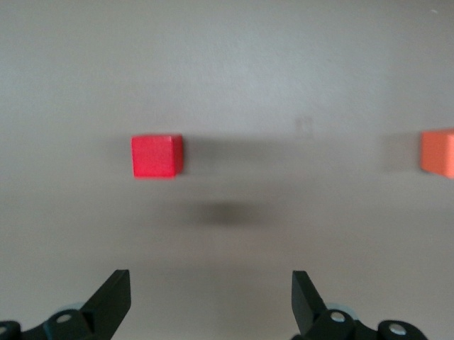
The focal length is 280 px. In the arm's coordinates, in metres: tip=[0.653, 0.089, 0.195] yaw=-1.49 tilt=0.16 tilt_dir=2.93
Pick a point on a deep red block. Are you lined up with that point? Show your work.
Deep red block: pixel (157, 152)
Spot straight below the gripper: (228, 182)
Gap right in the image: about -0.079 m
Gap up in the image: about 0.050 m
Image right, in the arm's axes = (cos(yaw), sin(yaw)) = (cos(-1.49), sin(-1.49)) = (0.081, -0.997)
Image up, in the arm's axes = (-sin(yaw), cos(yaw)) = (0.997, 0.081)
Move = gap right * image right + gap up * image up = -0.079 * (0.081, -0.997) + 0.050 * (0.997, 0.081) = (0.043, 0.083) m
Goal = tip + move = (0.653, 0.089) + (0.043, 0.083) = (0.696, 0.172) m
Distance to move = sqrt(0.043^2 + 0.083^2) = 0.093 m
Lined up (within 0.02 m)? 0.093 >= 0.02, so no
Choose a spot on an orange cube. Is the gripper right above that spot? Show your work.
Orange cube: pixel (437, 142)
Spot straight below the gripper: (228, 182)
Gap right in the image: about 0.248 m
Gap up in the image: about 0.053 m
Image right, in the arm's axes = (cos(yaw), sin(yaw)) = (cos(-1.49), sin(-1.49)) = (0.081, -0.997)
Image up, in the arm's axes = (-sin(yaw), cos(yaw)) = (0.997, 0.081)
Move = gap right * image right + gap up * image up = 0.248 * (0.081, -0.997) + 0.053 * (0.997, 0.081) = (0.073, -0.243) m
Goal = tip + move = (0.653, 0.089) + (0.073, -0.243) = (0.726, -0.154) m
Distance to move = sqrt(0.073^2 + (-0.243)^2) = 0.254 m
Lined up (within 0.02 m)? 0.254 >= 0.02, so no
